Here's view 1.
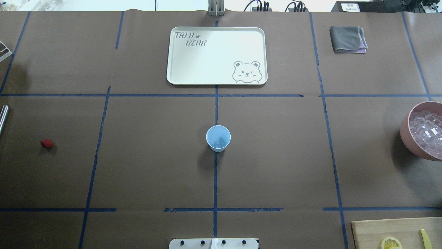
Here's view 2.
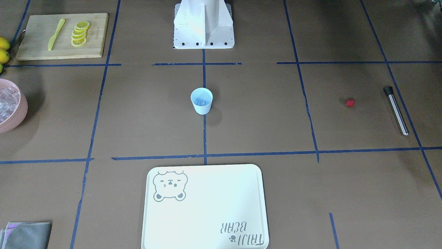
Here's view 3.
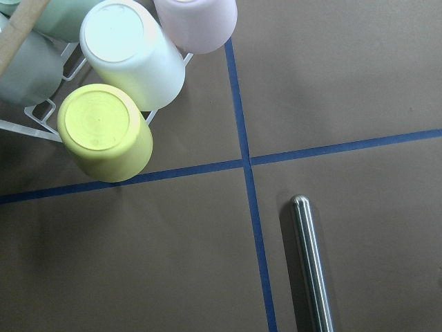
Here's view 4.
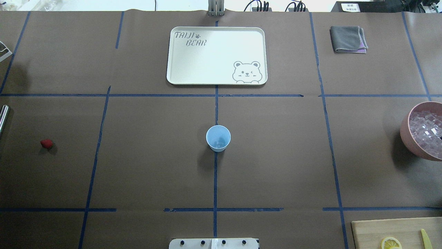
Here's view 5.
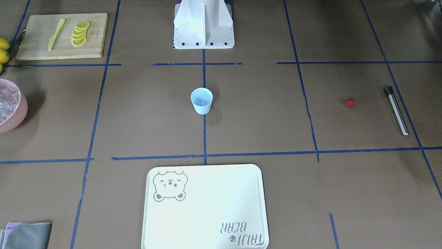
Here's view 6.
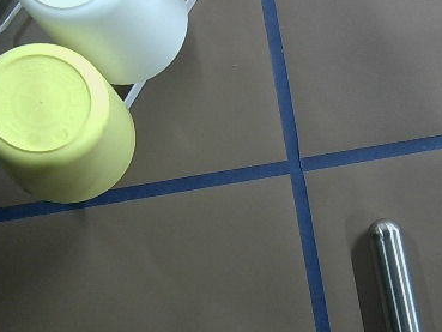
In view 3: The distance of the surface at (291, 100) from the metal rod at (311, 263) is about 19.0 centimeters.
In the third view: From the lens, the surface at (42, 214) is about 38.1 centimeters away.
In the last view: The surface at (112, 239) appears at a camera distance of 40.3 centimeters.
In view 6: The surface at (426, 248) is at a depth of 38.0 centimeters.
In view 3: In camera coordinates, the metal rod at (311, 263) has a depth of 35.9 centimeters.
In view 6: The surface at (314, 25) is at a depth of 39.7 centimeters.
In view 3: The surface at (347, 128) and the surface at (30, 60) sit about 33.7 centimeters from each other.
